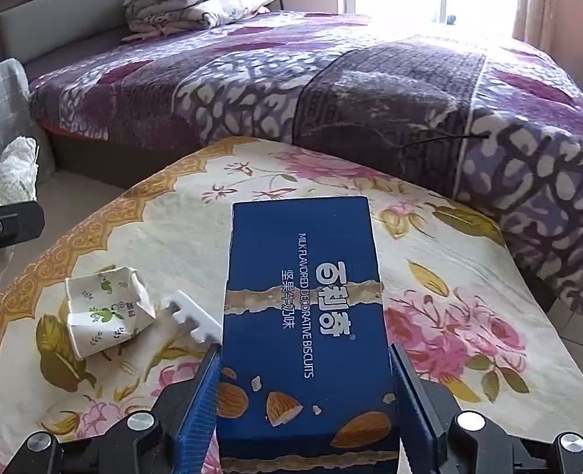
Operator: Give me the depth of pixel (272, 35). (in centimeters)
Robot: approximately 105.6 cm
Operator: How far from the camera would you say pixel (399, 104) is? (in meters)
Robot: approximately 0.482 m
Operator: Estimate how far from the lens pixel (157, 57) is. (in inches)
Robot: approximately 38.0 in
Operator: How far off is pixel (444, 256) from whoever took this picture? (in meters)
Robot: approximately 0.350 m
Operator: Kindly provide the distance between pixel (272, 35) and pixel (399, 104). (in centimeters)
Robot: approximately 77.5 cm
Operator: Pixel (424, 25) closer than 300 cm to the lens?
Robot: yes
